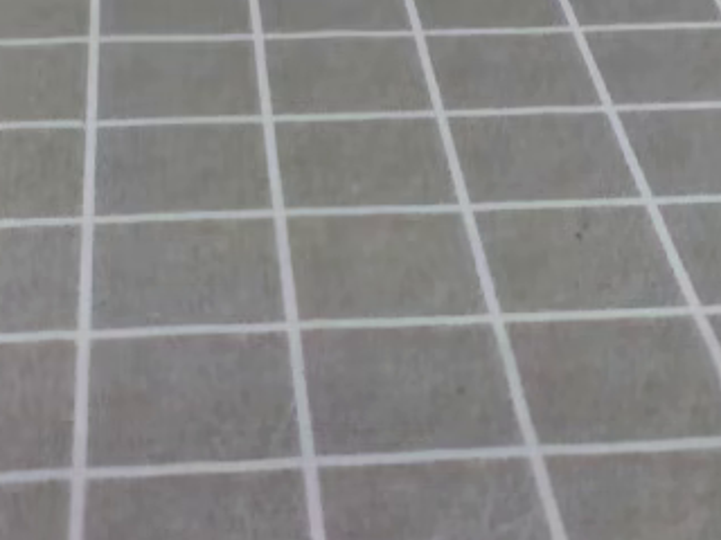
Estimate depth: point (706,14). Use centimetres. -> 43.7 cm
Calculate the distance from point (553,64) to point (539,293). Use centimetres. -> 10.0 cm
which of point (710,466) and point (397,127) does the camera see from farther away -> point (397,127)
Quick one: depth of point (553,64), in centimetres? -> 41.2 cm
Tell me the distance between the camera and point (415,412). Use centimetres. -> 30.7 cm
quick check: point (176,493) or point (539,293) closer to cam? -> point (176,493)
